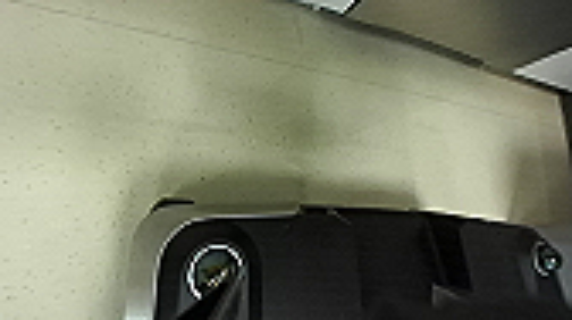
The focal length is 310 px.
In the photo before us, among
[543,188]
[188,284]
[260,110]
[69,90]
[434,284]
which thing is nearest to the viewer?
[188,284]

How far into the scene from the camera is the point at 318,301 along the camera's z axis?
33.5 cm

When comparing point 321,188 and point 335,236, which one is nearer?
point 335,236

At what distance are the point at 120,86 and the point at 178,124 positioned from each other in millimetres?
121

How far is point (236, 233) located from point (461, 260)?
34.1 cm

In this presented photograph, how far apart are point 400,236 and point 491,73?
931 mm

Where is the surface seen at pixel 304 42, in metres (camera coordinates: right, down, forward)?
(0.047, -0.291, 0.764)

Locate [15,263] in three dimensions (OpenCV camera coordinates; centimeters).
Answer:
(-41.0, 15.8, 46.7)

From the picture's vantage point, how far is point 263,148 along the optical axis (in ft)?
2.179

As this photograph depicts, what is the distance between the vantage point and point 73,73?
0.546 metres

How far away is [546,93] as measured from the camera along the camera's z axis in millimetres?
1231

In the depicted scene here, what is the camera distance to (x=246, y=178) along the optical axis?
2.079 ft

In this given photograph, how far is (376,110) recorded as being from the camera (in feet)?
2.687

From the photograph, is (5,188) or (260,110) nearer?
(5,188)

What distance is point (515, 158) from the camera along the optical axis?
105.3 centimetres

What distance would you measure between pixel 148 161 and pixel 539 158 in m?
1.291

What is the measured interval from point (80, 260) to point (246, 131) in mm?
371

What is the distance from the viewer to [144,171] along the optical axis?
22.02 inches

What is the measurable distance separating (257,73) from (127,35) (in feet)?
0.866

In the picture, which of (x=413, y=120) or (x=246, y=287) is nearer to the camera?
(x=246, y=287)

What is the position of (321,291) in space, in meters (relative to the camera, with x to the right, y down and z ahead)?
(0.040, 0.145, 0.341)

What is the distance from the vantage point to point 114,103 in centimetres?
56.3

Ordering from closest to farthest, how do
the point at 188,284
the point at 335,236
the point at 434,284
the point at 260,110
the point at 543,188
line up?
1. the point at 188,284
2. the point at 335,236
3. the point at 434,284
4. the point at 260,110
5. the point at 543,188
